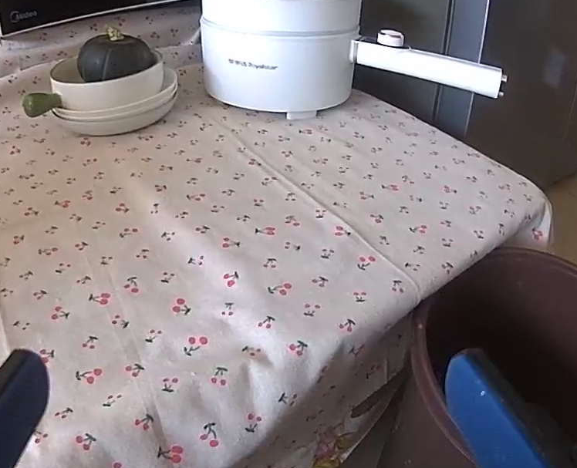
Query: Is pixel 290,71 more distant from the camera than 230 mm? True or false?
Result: True
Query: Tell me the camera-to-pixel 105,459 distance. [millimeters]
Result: 250
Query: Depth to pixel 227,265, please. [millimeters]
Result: 375
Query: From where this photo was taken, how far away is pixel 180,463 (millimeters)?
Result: 271
